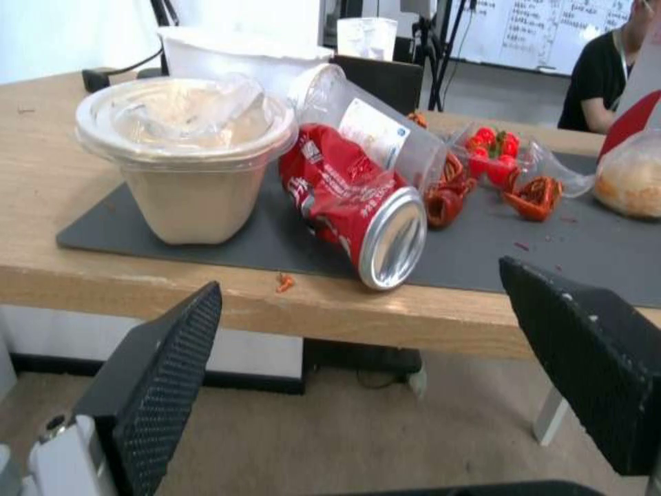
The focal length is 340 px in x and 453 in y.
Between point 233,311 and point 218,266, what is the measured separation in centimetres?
2.9

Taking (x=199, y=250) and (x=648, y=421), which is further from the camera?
(x=199, y=250)

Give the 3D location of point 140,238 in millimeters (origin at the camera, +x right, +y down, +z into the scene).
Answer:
(-138, -7, 244)

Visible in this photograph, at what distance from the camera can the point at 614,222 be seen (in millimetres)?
361

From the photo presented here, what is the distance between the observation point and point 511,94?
278.2cm

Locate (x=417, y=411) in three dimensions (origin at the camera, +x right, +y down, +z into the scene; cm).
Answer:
(30.7, 41.8, 116.2)

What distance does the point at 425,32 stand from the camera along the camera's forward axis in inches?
74.69

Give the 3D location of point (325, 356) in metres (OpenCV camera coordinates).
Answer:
(-0.015, 0.296, 1.260)

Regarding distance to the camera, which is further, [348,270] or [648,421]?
[348,270]

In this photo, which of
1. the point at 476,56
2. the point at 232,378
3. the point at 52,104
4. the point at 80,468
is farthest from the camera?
the point at 476,56

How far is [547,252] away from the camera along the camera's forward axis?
292mm

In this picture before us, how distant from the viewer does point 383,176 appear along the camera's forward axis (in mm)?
215

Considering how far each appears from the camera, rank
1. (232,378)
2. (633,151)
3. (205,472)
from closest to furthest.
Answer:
1. (633,151)
2. (205,472)
3. (232,378)

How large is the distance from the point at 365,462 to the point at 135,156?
3.305 ft

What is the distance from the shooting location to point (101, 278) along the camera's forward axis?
0.701 feet

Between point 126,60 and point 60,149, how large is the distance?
506 mm

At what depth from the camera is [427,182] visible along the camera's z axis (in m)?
0.29

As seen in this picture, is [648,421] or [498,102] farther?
[498,102]

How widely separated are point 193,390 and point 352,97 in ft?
0.86

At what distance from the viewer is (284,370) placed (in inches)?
45.41

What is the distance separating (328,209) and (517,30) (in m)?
2.88

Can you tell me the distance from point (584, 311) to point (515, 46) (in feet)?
9.78

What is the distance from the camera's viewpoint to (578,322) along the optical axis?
0.08 m
